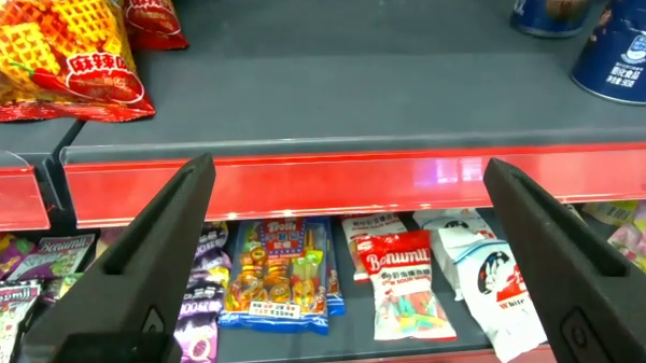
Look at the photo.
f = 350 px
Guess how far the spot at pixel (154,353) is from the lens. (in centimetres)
About 6.3 centimetres.
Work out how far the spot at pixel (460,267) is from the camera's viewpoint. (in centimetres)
About 50.8 centimetres.
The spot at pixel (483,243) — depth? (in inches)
About 20.5 inches.
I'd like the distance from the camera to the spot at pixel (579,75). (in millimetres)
About 260 millimetres.
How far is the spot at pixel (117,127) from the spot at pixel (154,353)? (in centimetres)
About 19.3 centimetres.
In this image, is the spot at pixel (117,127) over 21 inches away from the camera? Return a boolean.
False
